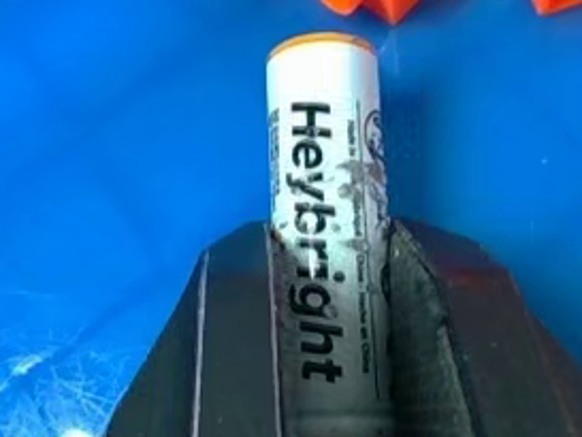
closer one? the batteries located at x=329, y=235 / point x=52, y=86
Going with the batteries located at x=329, y=235.

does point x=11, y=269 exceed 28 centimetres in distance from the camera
No.

